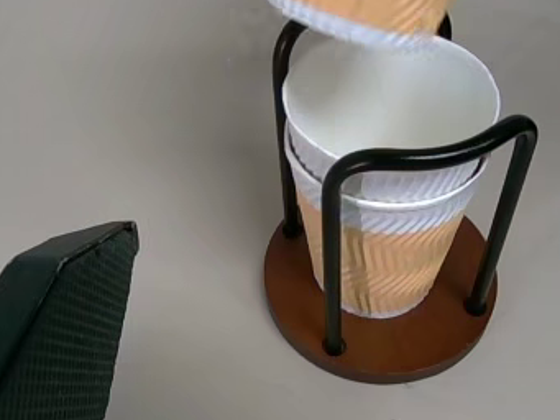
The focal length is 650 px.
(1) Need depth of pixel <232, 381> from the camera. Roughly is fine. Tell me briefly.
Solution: The z-distance from the camera to pixel <232, 381> is 269 millimeters.
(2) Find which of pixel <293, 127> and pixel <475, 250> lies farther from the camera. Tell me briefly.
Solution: Of pixel <293, 127> and pixel <475, 250>, the camera is farther from pixel <475, 250>.
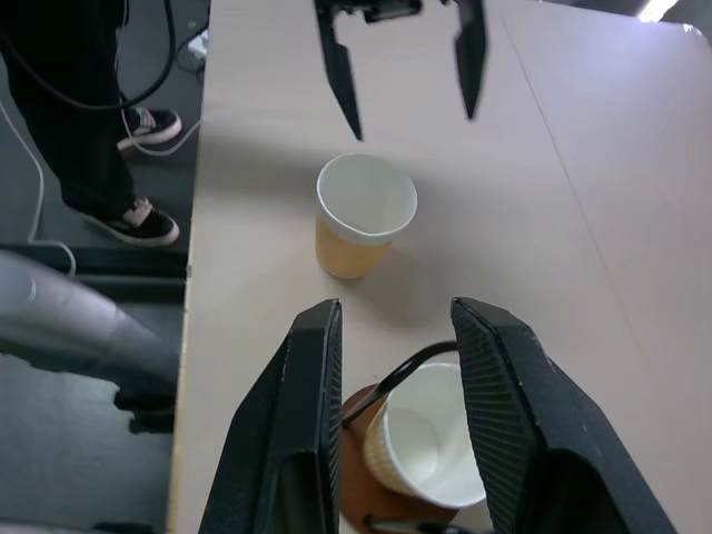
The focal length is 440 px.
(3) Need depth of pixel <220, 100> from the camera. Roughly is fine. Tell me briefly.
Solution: The z-distance from the camera to pixel <220, 100> is 437 millimeters.
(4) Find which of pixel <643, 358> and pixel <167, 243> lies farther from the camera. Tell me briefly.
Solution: Of pixel <643, 358> and pixel <167, 243>, the camera is farther from pixel <167, 243>.
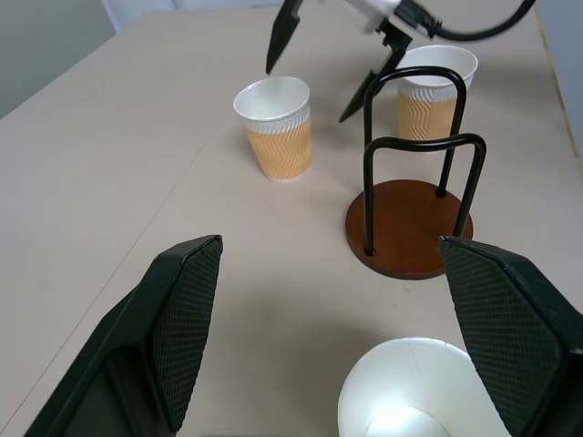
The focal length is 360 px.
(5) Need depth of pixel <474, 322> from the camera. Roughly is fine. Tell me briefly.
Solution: The z-distance from the camera to pixel <474, 322> is 84 millimeters.
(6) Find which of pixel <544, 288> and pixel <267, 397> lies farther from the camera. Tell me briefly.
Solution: Of pixel <544, 288> and pixel <267, 397>, the camera is farther from pixel <267, 397>.
